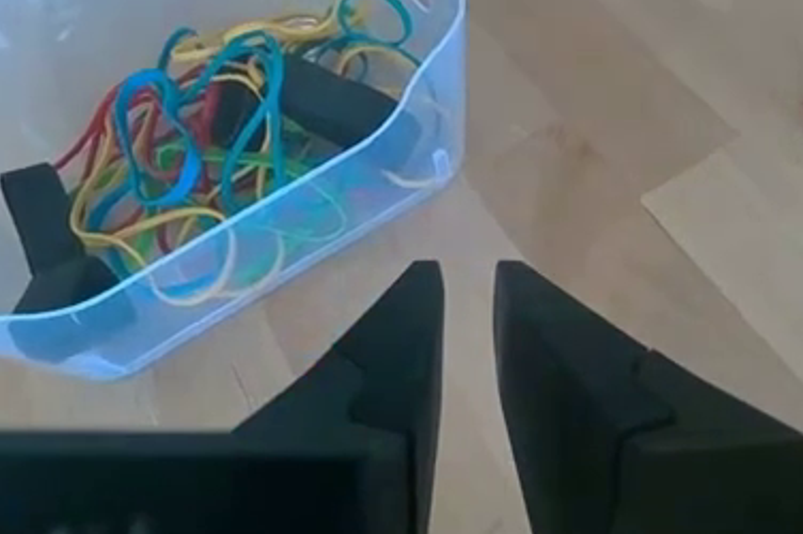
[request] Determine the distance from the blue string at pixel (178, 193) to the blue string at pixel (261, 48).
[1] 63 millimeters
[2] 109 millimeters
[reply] 1
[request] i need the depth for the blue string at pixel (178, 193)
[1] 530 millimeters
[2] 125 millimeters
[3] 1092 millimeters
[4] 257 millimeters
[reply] 4
